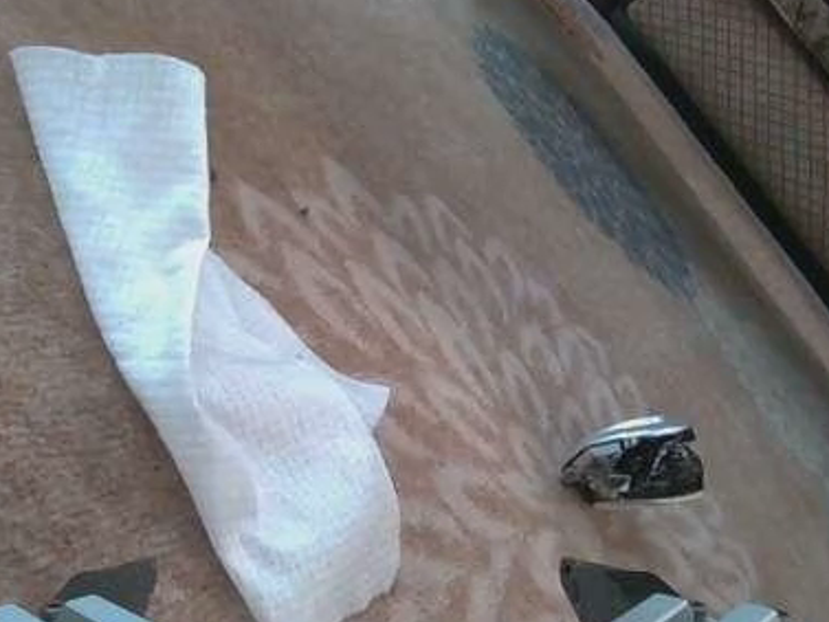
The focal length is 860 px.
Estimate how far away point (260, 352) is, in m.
0.31
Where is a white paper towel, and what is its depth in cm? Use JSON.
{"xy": [264, 427], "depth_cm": 28.2}
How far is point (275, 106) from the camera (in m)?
0.45
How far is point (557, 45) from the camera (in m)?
1.25
